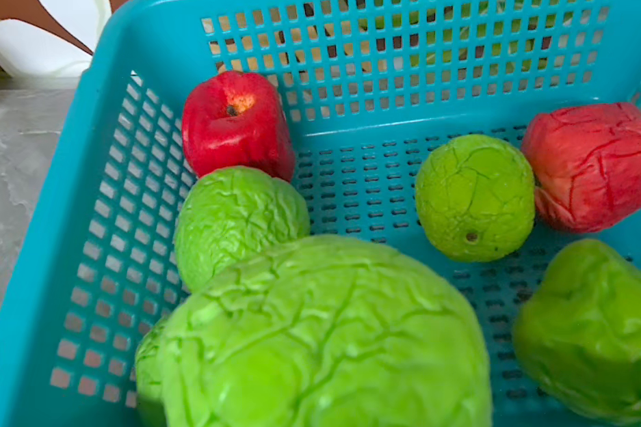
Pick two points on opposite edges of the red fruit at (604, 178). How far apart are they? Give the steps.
Real span ≈ 6.0 cm
Edges: (587, 105), (615, 222)
Span in the image = √((615 − 587)² + (222 − 105)²) = 120 px
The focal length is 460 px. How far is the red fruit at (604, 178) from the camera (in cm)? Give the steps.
Distance from the camera = focal length × real span / span in the image = 460 × 6.0 / 120 = 23.0 cm
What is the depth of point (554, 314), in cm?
19.5
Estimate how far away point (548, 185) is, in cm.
24.6
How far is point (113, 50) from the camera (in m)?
0.255
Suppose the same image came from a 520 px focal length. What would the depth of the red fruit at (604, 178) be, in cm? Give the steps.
Distance from the camera = focal length × real span / span in the image = 520 × 6.0 / 120 = 26.0 cm
